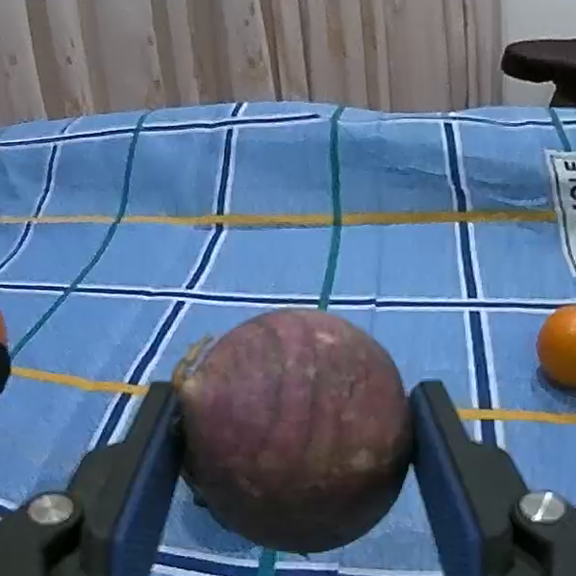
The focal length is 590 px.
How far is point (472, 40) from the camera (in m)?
2.245
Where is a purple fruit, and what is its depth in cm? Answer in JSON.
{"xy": [298, 432], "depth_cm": 9.6}
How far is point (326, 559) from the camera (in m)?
0.168
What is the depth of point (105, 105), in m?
1.303
